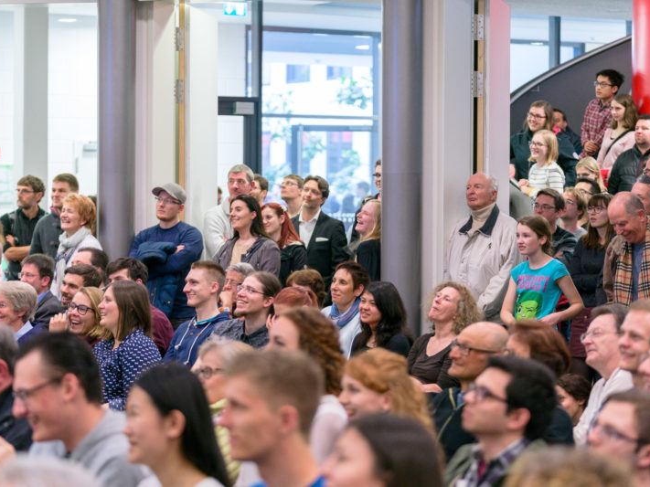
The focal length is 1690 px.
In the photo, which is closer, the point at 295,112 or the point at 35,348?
the point at 35,348

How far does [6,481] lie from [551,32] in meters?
20.8

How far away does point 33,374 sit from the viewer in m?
5.00

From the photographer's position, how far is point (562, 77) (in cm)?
1758

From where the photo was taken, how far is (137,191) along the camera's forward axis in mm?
11851

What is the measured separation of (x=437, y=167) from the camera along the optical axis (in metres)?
10.5

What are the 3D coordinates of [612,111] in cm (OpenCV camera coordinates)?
(234, -108, 1369)

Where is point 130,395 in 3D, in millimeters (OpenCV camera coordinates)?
(-531, 414, 4603)

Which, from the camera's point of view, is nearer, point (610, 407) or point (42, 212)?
point (610, 407)

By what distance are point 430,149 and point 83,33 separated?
10.9 metres

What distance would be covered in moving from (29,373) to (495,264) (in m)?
5.28

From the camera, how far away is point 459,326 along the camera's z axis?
852cm

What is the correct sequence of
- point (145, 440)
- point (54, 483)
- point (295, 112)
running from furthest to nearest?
point (295, 112) > point (145, 440) > point (54, 483)

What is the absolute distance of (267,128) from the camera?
859 inches

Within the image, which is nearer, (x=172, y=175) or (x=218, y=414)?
(x=218, y=414)

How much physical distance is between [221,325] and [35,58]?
10.5 metres

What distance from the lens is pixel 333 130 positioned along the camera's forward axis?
2235cm

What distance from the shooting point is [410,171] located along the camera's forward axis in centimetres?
1039

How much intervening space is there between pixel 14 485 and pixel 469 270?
23.2 feet

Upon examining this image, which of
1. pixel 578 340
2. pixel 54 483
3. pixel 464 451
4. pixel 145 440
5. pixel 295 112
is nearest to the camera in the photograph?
pixel 54 483

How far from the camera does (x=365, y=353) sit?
562 centimetres

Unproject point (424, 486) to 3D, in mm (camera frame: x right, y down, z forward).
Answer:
(193, 471, 3267)

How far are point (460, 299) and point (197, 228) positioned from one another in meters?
3.08
